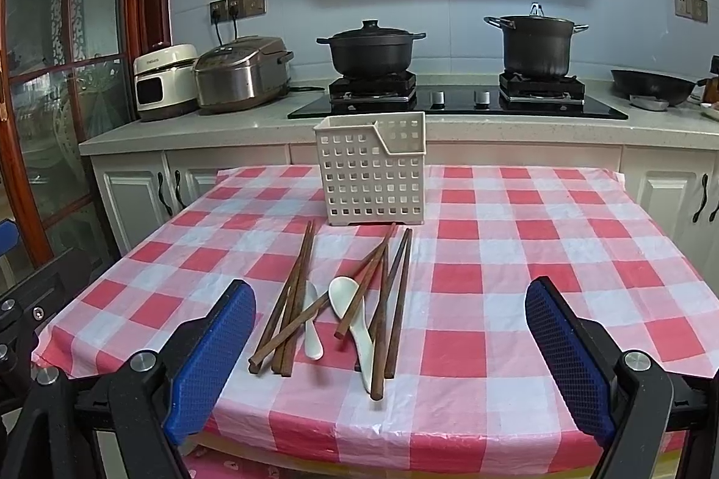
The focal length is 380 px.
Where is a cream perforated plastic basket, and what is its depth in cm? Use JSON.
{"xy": [370, 158], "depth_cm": 50.5}
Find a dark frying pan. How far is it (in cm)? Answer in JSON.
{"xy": [631, 83], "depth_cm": 98.5}
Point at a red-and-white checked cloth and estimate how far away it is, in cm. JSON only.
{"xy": [472, 400], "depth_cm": 25.8}
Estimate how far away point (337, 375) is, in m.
0.291
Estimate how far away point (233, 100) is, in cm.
101.9
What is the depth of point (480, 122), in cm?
72.0
